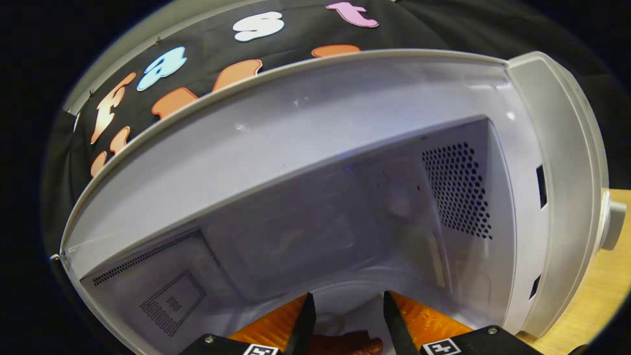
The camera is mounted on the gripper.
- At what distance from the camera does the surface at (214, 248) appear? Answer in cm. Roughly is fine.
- 25 centimetres
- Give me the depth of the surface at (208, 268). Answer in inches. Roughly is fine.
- 10 inches
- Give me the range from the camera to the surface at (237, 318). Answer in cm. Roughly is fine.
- 22 centimetres
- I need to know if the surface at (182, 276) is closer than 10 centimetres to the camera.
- no
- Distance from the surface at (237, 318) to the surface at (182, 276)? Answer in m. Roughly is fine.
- 0.11 metres
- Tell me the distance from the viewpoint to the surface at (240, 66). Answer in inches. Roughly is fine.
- 19 inches
